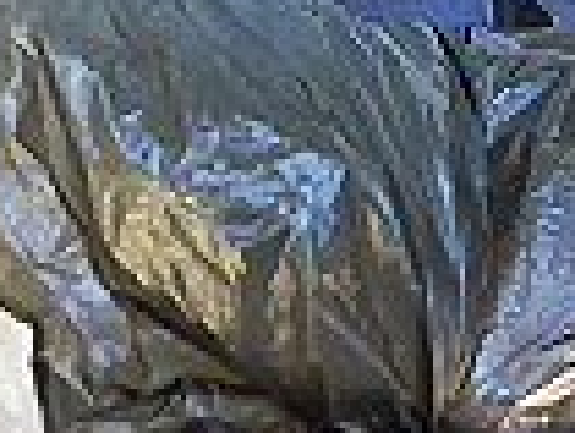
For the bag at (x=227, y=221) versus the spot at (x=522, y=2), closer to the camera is the bag at (x=227, y=221).
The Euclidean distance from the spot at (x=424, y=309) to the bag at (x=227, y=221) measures 5.0 cm.
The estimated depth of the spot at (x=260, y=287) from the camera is 11.8 cm.
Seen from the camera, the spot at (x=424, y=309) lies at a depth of 11.0 cm.
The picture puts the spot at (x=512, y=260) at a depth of 11.5 cm.
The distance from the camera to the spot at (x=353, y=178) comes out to 11.7 cm.
